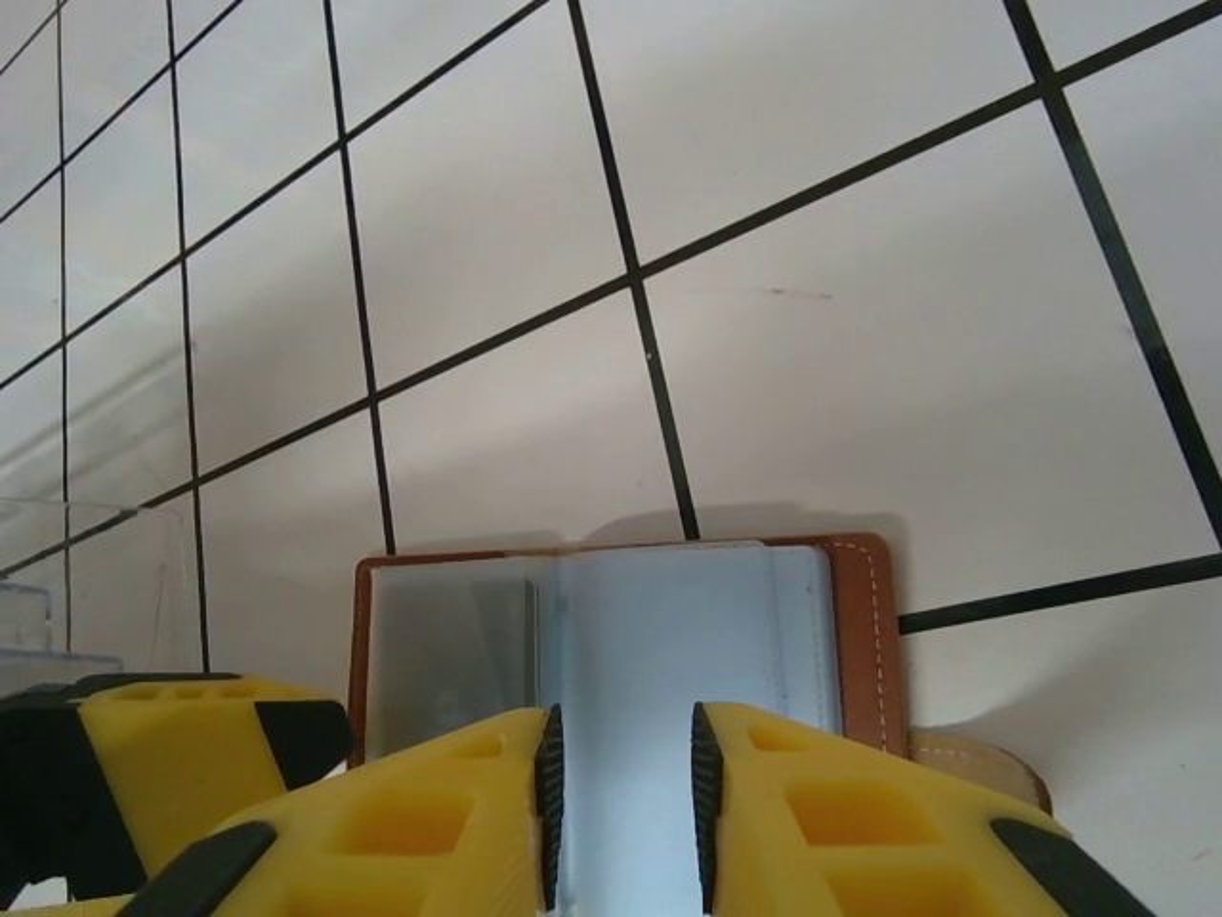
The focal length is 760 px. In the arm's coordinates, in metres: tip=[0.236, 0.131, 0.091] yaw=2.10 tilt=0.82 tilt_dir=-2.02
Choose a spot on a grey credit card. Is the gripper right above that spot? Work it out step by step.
Grey credit card: pixel (449, 660)
Going straight down, the gripper lands at: (808, 687)
Error right in the image ≈ -0.096 m
Error up in the image ≈ 0.004 m
Image right, in the arm's axes = (cos(yaw), sin(yaw)) = (cos(2.10), sin(2.10)) = (-0.505, 0.863)
Image up, in the arm's axes = (-sin(yaw), cos(yaw)) = (-0.863, -0.505)
Move = error right * image right + error up * image up = -0.096 * (-0.505, 0.863) + 0.004 * (-0.863, -0.505) = (0.045, -0.085) m
Target = tip + move = (0.236, 0.131) + (0.045, -0.085) = (0.281, 0.046) m
Distance to move = sqrt(0.045^2 + (-0.085)^2) = 0.096 m
Lined up (within 0.02 m)? 0.096 >= 0.02, so no
